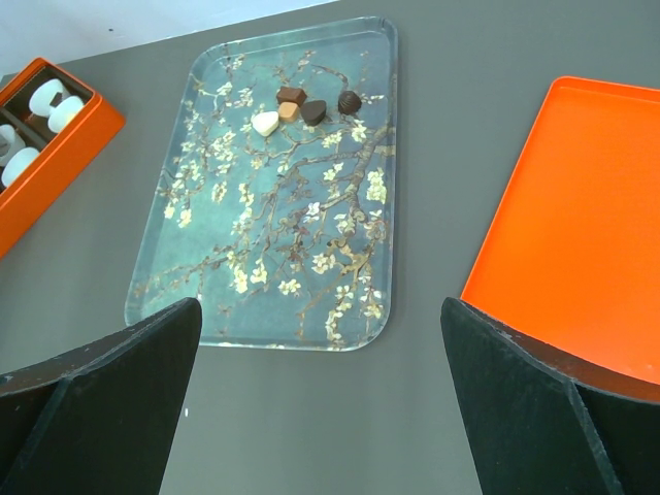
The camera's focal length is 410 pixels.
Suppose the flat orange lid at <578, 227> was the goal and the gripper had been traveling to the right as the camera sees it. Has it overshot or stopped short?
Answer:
stopped short
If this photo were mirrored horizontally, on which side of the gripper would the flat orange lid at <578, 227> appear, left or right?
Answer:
left
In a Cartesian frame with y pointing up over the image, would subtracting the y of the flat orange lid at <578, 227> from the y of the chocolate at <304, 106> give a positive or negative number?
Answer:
positive
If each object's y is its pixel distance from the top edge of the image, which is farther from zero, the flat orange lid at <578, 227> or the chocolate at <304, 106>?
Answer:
the flat orange lid
